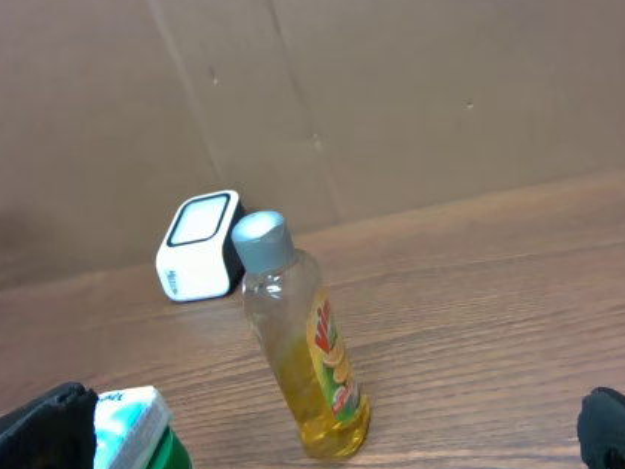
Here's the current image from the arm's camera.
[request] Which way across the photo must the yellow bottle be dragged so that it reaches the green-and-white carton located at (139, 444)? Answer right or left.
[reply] left
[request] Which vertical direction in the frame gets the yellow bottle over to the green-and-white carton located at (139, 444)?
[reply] down
